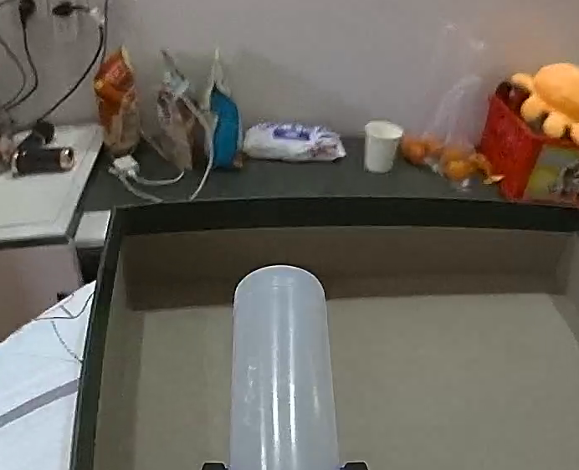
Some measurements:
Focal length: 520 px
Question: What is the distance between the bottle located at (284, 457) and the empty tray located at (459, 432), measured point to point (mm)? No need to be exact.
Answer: 139 millimetres

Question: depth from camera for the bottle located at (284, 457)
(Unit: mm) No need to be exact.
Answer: 111 millimetres

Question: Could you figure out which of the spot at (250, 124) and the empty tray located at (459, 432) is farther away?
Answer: The spot at (250, 124)

